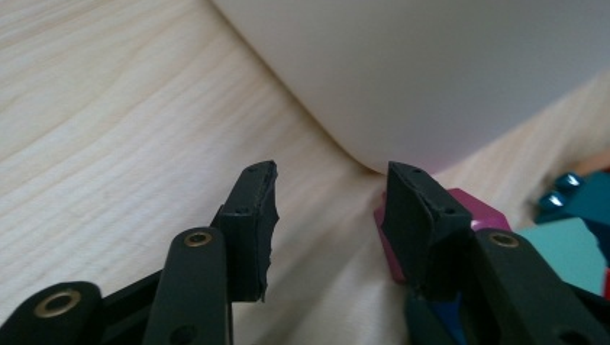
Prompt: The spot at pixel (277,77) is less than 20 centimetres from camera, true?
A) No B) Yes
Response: B

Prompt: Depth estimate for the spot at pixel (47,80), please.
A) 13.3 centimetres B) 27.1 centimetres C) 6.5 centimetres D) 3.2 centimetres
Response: A

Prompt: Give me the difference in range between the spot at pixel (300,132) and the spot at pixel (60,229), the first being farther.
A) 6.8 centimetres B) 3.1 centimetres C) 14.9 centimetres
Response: B

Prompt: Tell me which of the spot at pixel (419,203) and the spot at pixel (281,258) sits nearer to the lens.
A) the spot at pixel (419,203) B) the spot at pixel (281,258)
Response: A

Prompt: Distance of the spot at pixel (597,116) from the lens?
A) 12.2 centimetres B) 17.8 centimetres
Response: B

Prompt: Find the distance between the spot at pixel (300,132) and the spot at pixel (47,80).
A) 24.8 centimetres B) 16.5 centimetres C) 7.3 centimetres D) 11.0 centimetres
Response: D

